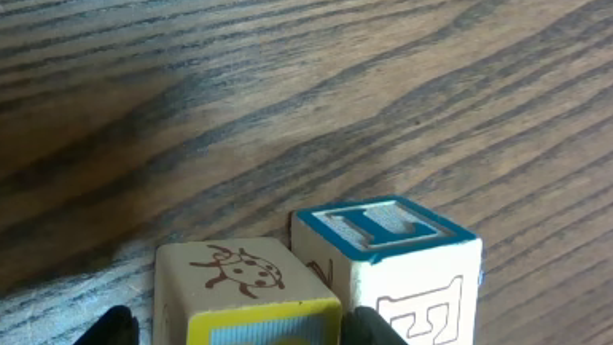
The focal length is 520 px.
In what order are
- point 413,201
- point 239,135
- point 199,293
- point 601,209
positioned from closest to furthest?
point 199,293 → point 239,135 → point 413,201 → point 601,209

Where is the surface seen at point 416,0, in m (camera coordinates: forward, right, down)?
(0.124, 0.025, -0.040)

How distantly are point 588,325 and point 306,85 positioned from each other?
13.2 cm

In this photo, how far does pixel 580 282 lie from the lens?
0.579ft

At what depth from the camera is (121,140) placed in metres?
0.103

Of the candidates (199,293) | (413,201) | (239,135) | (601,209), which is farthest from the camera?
(601,209)

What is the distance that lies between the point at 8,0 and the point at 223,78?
0.044 meters

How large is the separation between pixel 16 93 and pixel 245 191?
0.053 m

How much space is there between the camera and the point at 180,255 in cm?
10.7

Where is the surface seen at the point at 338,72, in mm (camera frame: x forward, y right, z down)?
(120, 7, -23)

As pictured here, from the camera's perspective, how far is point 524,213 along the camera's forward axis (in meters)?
0.158

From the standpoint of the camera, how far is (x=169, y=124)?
106 millimetres

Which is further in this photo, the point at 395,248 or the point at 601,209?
the point at 601,209

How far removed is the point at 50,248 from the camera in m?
0.102

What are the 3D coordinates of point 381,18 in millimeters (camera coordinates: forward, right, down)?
(122, 17, -36)

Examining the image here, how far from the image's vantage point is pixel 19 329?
0.103 m

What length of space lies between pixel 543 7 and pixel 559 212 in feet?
0.199

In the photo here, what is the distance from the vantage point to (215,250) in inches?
4.38

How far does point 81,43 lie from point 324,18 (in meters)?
0.052

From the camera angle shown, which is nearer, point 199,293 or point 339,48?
point 199,293

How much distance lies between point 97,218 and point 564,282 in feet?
0.468

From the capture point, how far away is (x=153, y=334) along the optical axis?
0.112 metres

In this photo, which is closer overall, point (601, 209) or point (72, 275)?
point (72, 275)
